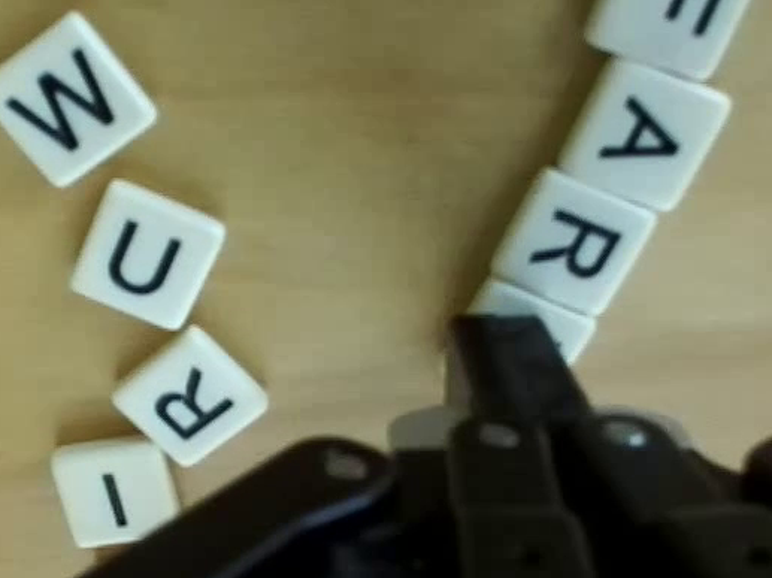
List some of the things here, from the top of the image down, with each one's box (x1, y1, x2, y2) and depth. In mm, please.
- white letter tile: [560, 60, 732, 212]; 156 mm
- white letter tile: [493, 169, 656, 317]; 163 mm
- white letter tile: [70, 179, 225, 330]; 163 mm
- white letter tile: [113, 327, 269, 466]; 173 mm
- white letter tile: [51, 438, 179, 548]; 180 mm

